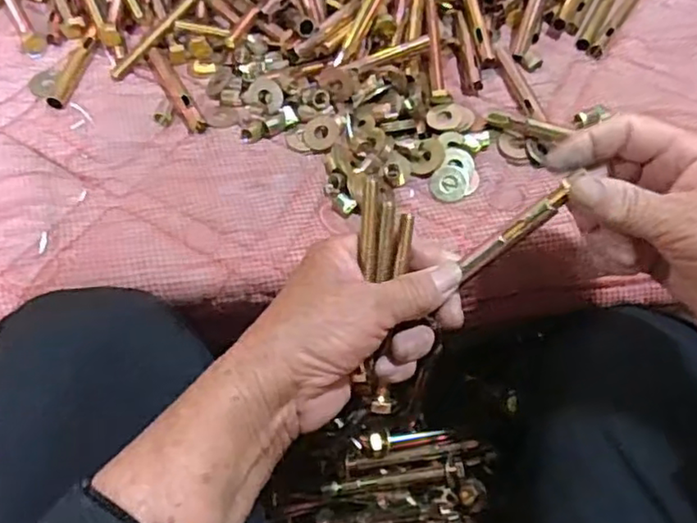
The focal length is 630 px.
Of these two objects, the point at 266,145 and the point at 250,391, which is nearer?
the point at 250,391

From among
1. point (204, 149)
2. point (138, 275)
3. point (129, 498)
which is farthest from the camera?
point (204, 149)

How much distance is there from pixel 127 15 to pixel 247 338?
1.030 ft

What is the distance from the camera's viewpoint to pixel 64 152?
422 millimetres

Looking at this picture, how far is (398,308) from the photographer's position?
307mm

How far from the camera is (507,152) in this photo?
1.426ft

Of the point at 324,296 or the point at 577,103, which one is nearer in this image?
the point at 324,296

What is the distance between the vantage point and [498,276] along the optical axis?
0.42 m

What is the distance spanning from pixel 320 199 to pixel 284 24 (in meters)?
0.15

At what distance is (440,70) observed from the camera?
46.0 centimetres

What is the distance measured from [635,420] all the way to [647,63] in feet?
0.93

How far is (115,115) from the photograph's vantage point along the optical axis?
0.44 m

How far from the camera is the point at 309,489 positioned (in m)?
0.52

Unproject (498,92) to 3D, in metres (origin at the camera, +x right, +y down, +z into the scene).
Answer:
(0.111, -0.125, 0.468)

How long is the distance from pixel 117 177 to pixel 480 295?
0.25 metres

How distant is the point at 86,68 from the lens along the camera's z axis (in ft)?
1.51

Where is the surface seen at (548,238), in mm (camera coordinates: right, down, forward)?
(127, -15, 404)

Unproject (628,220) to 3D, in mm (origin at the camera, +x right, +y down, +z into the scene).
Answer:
(132, -20, 300)

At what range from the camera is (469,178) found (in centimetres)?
42.0

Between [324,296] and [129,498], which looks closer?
[129,498]

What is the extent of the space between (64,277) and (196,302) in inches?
3.01

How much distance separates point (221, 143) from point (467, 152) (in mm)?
165

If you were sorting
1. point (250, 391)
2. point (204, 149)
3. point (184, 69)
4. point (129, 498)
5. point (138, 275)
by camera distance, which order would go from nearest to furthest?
point (129, 498) → point (250, 391) → point (138, 275) → point (204, 149) → point (184, 69)
